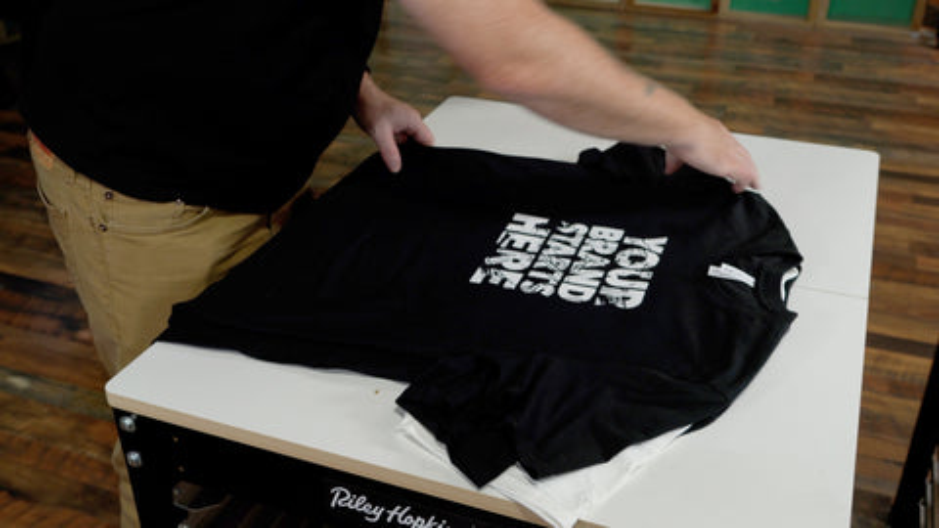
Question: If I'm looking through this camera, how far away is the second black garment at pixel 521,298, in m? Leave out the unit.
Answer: 1.44

